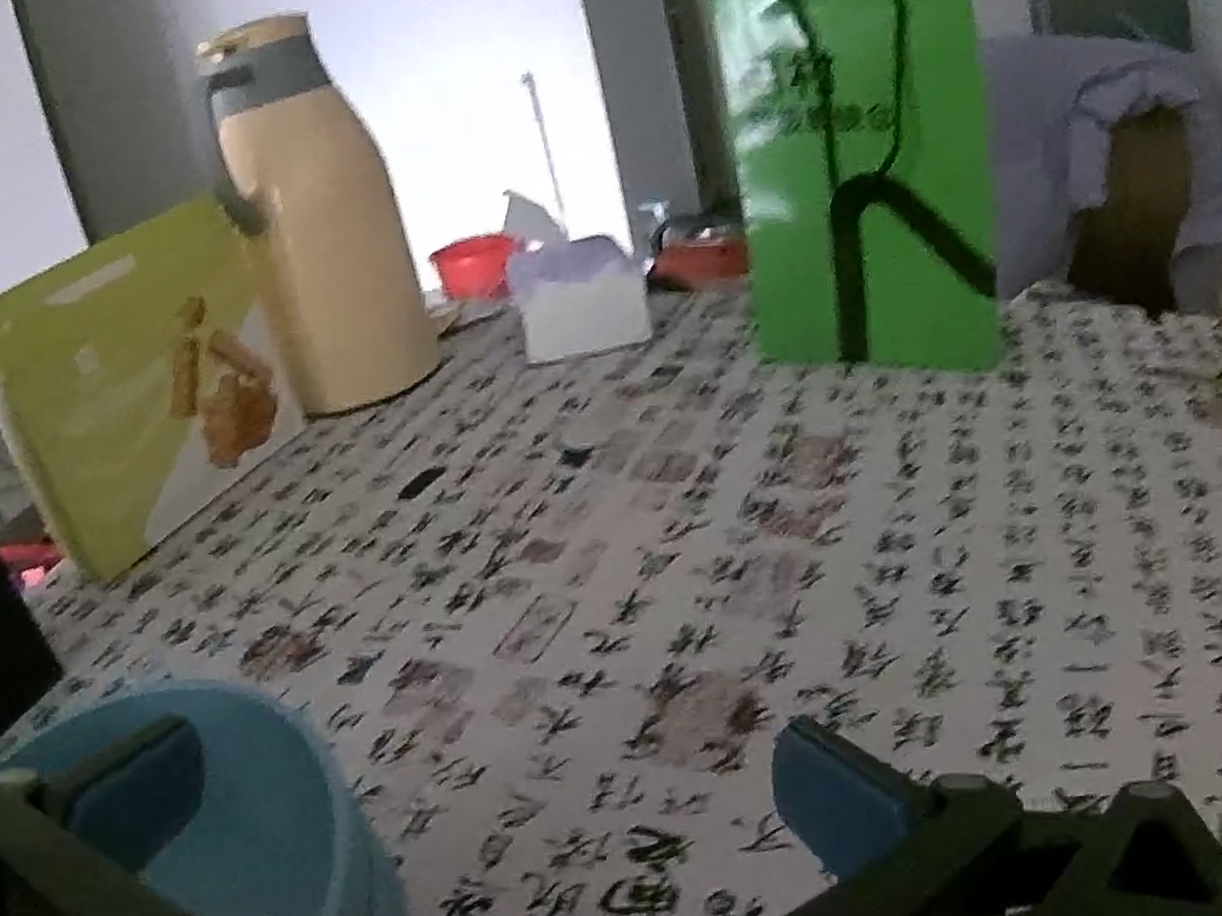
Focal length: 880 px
Starting from the middle of the photo, should the arm slide left or right to avoid the green bag at 851,65? -> Left.
Is the green bag at 851,65's pixel x-coordinate greater than half the image width? -> Yes.
If you were aiming the camera, would you swing it right or left to put the beige thermos jug at 309,181 dead centre? -> Left.
Between the beige thermos jug at 309,181 and the image centre, which has the smaller pixel x-coordinate, the centre or the object? -> The object.
